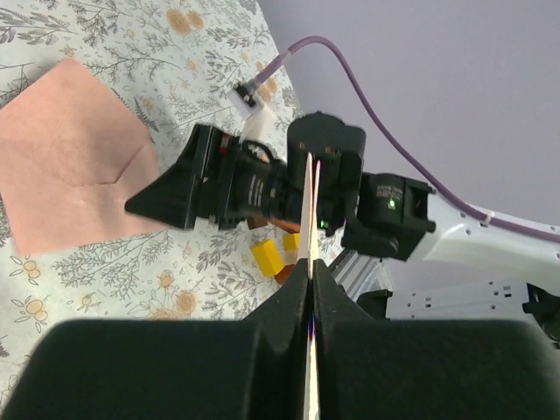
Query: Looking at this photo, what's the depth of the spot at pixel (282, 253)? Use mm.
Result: Approximately 621 mm.
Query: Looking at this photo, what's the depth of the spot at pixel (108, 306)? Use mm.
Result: Approximately 400 mm.
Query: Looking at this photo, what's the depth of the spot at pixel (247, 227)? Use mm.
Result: Approximately 580 mm.
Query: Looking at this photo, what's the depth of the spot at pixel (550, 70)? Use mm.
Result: Approximately 606 mm.
